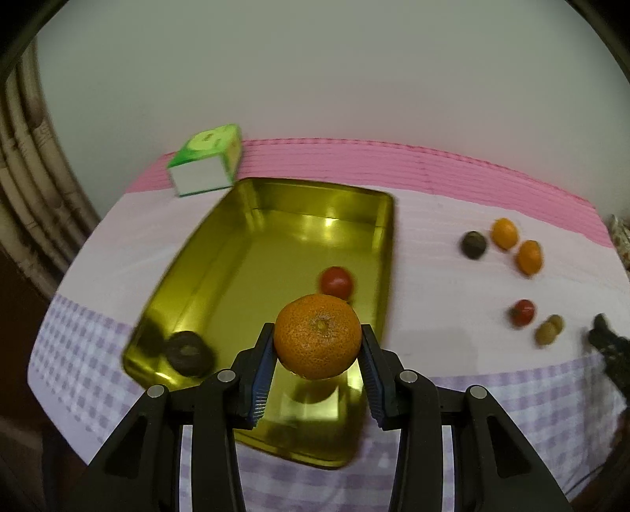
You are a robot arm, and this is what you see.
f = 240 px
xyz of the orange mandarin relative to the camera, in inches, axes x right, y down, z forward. 0.0, 1.1, 3.8
